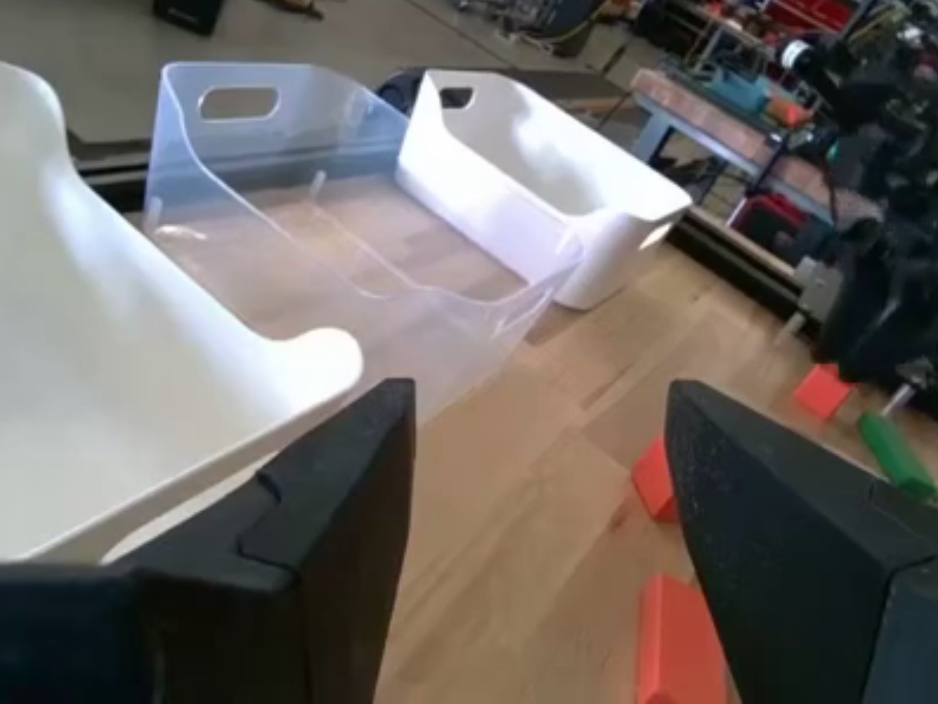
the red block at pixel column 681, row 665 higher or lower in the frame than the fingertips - Lower.
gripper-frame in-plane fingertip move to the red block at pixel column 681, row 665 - Right: 6.1 cm, then down: 16.9 cm.
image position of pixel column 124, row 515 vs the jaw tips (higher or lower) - Lower.
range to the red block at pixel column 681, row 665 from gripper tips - 21.5 cm.
